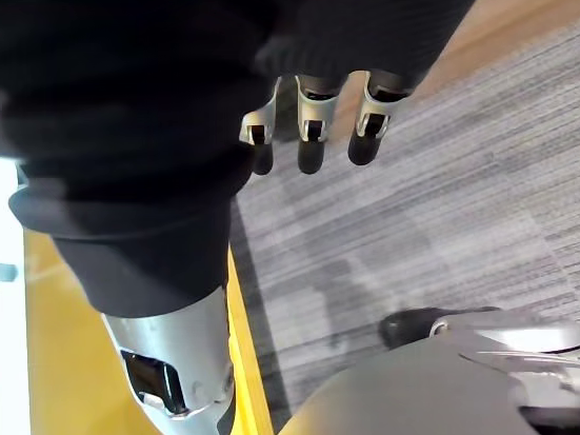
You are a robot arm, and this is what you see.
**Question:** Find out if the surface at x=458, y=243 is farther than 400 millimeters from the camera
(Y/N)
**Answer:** Y

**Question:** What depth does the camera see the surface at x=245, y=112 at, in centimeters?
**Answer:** roughly 6.2 centimeters

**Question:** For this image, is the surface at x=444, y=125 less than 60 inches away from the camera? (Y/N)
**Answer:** Y

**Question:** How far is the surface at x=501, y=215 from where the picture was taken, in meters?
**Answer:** roughly 0.544 meters

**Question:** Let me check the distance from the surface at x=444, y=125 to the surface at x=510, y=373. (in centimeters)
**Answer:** roughly 60.0 centimeters

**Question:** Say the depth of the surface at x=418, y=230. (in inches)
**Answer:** roughly 22.8 inches

